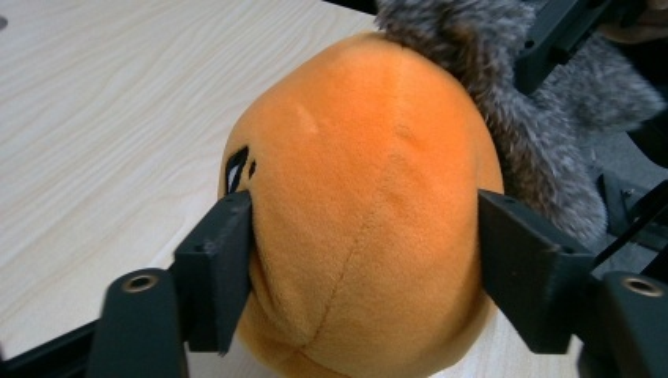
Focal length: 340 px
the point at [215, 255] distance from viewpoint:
0.065 meters
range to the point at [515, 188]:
0.125 meters
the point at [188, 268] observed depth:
0.065 meters
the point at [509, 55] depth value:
0.107 meters
